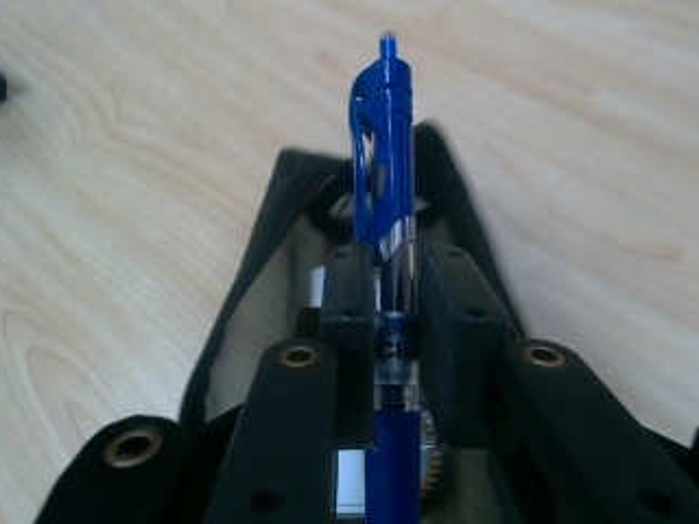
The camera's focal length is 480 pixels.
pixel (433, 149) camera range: 18 centimeters
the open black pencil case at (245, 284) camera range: 15 centimeters
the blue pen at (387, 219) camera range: 11 centimeters
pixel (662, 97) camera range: 23 centimeters
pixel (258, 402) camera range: 6 centimeters
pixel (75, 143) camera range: 29 centimeters
